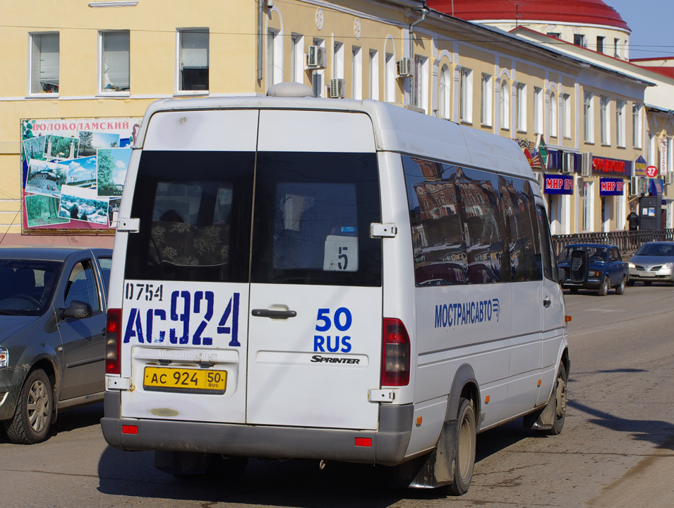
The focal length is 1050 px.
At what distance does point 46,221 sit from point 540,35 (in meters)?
34.2

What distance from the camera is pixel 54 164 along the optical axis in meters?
30.9

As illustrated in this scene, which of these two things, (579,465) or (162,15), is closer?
(579,465)

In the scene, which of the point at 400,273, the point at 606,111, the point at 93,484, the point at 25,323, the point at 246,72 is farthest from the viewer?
the point at 606,111

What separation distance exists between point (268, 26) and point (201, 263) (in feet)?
78.4

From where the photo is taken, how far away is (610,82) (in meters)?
54.8

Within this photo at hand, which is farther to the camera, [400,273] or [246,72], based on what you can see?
[246,72]

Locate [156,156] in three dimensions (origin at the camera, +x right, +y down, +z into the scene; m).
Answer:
(-1.14, -0.62, 6.68)

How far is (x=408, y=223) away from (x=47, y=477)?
11.1 ft

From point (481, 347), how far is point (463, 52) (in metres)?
34.1

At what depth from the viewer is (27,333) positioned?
901 centimetres

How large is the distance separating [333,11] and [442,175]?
1015 inches

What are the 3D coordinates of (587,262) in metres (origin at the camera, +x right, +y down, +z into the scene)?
(2.24, 0.08, 9.43)

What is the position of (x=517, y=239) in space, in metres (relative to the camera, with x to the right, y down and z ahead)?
(1.46, -0.12, 8.50)

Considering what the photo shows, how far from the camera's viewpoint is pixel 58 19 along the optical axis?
101ft

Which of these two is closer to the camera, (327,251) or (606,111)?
(327,251)

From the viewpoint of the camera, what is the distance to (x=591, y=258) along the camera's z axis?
32284mm

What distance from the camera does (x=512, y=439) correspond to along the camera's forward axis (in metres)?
9.58

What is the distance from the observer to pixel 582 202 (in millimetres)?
51038

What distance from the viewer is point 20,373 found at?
8792 mm

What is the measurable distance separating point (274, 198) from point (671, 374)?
9444mm

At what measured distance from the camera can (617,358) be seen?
52.8 ft

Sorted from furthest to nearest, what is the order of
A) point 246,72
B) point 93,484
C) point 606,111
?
point 606,111
point 246,72
point 93,484
